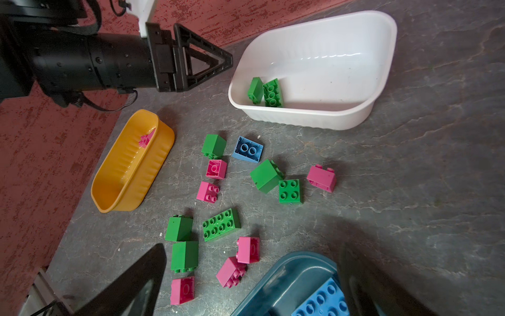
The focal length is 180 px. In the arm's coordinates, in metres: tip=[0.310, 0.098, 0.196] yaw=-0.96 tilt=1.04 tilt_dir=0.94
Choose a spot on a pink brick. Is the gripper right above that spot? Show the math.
Pink brick: at (248, 255)
Spot straight below the gripper: (300, 253)
Offset right in the image: about -0.082 m
Offset up in the image: about -0.001 m
Image right, in the arm's axes = (cos(yaw), sin(yaw)) = (cos(-0.96), sin(-0.96)) = (0.574, -0.819)
Image up, in the arm's axes = (-sin(yaw), cos(yaw)) = (0.819, 0.574)
Move = offset right * image right + offset up * image up = -0.082 * (0.574, -0.819) + (-0.001) * (0.819, 0.574) = (-0.048, 0.067) m
Target = tip + move = (0.310, 0.098) + (-0.048, 0.067) = (0.262, 0.165) m
Distance to move = sqrt((-0.048)^2 + 0.067^2) = 0.082 m
Lined up (within 0.02 m)? 0.082 >= 0.02, so no
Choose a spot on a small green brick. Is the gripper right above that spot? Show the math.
Small green brick: at (223, 224)
Spot straight below the gripper: (300, 253)
Offset right in the image: about -0.134 m
Offset up in the image: about 0.041 m
Image right, in the arm's axes = (cos(yaw), sin(yaw)) = (cos(-0.96), sin(-0.96)) = (0.574, -0.819)
Image up, in the arm's axes = (-sin(yaw), cos(yaw)) = (0.819, 0.574)
Move = offset right * image right + offset up * image up = -0.134 * (0.574, -0.819) + 0.041 * (0.819, 0.574) = (-0.043, 0.133) m
Target = tip + move = (0.310, 0.098) + (-0.043, 0.133) = (0.267, 0.231) m
Distance to move = sqrt((-0.043)^2 + 0.133^2) = 0.140 m
Lined up (within 0.02 m)? 0.140 >= 0.02, so no
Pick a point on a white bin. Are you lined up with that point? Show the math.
White bin: at (328, 57)
Spot straight below the gripper: (300, 253)
Offset right in the image: about 0.084 m
Offset up in the image: about 0.299 m
Image right, in the arm's axes = (cos(yaw), sin(yaw)) = (cos(-0.96), sin(-0.96)) = (0.574, -0.819)
Image up, in the arm's axes = (-sin(yaw), cos(yaw)) = (0.819, 0.574)
Move = offset right * image right + offset up * image up = 0.084 * (0.574, -0.819) + 0.299 * (0.819, 0.574) = (0.293, 0.103) m
Target = tip + move = (0.310, 0.098) + (0.293, 0.103) = (0.603, 0.201) m
Distance to move = sqrt(0.293^2 + 0.103^2) = 0.311 m
Lined up (within 0.02 m)? 0.311 >= 0.02, so no
